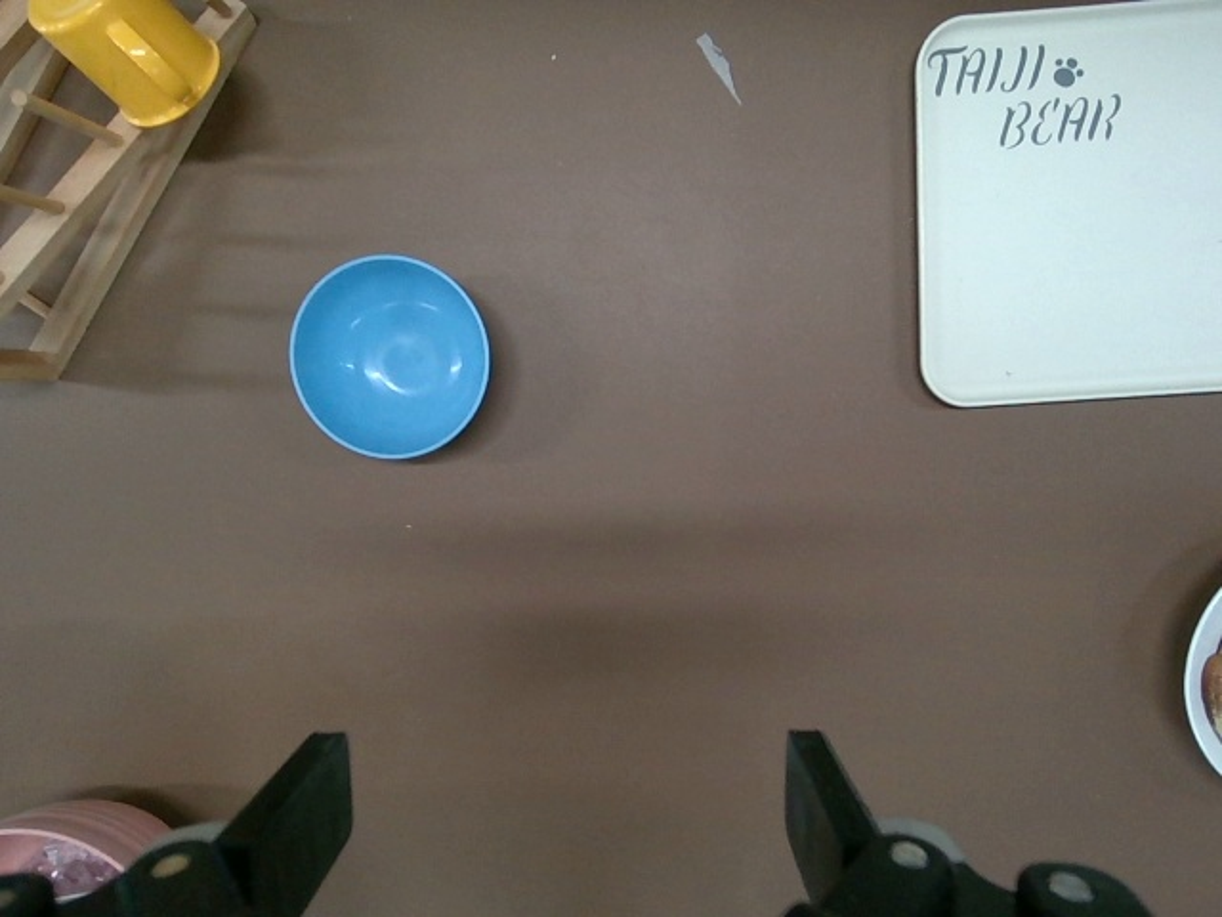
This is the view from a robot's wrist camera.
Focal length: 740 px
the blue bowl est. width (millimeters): 132
